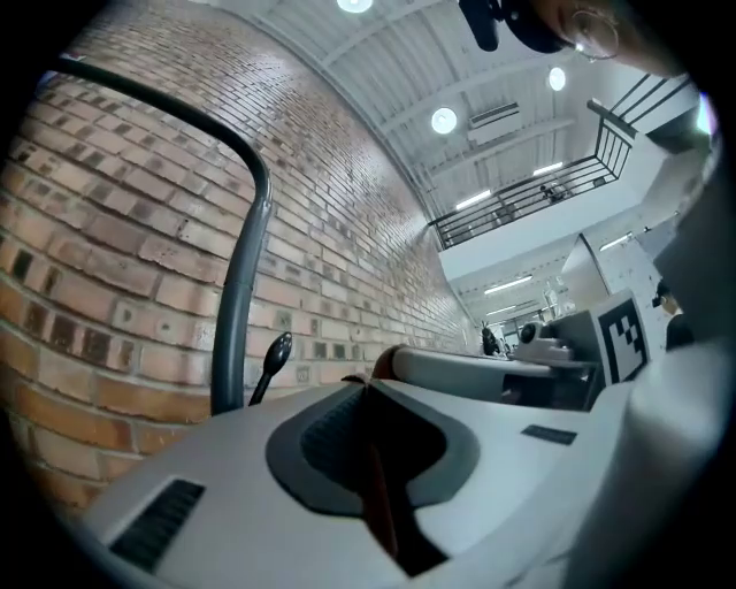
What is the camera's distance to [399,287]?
1004 mm

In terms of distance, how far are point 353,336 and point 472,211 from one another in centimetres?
415.6

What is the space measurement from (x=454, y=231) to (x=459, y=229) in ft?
0.378

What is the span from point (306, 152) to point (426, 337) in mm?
1269

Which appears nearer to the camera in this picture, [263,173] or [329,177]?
[263,173]

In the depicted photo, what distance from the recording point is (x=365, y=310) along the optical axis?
2.144 ft

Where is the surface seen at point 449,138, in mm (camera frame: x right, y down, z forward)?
(2129, -3982, 3381)

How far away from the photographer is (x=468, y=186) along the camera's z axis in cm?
458.3

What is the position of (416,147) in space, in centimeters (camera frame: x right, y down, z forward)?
(129.6, -374.5, 365.8)

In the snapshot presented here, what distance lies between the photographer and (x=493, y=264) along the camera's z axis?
2607 millimetres

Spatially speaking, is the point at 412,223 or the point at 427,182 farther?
the point at 427,182

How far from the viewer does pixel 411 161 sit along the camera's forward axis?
13.151ft

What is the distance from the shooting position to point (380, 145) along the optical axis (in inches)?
106.54

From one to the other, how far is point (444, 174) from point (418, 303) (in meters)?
5.012

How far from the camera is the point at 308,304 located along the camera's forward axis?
1.481 feet

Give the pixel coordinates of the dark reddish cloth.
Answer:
(377,498)

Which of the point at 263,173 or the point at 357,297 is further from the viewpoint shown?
the point at 357,297

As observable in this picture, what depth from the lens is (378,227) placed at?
1045 mm
